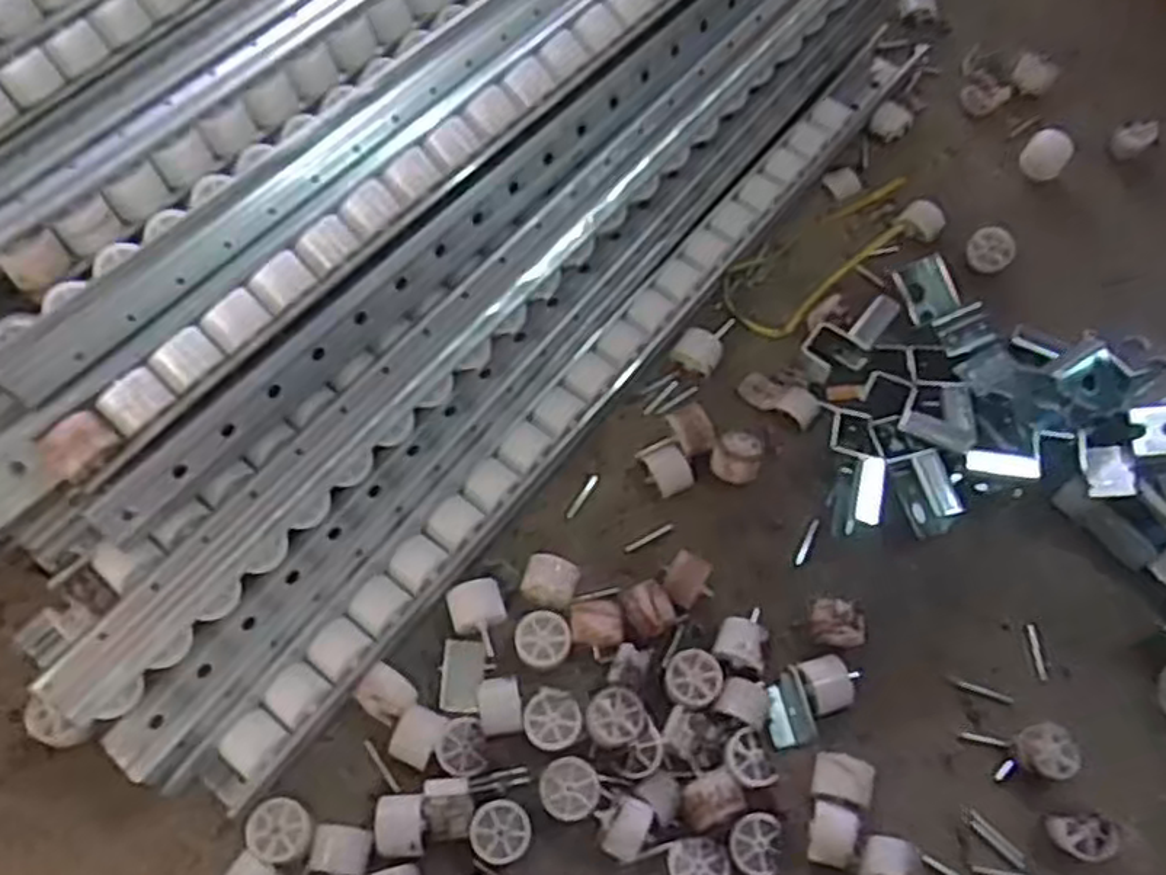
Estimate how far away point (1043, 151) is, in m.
0.804
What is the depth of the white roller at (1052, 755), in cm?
60.6
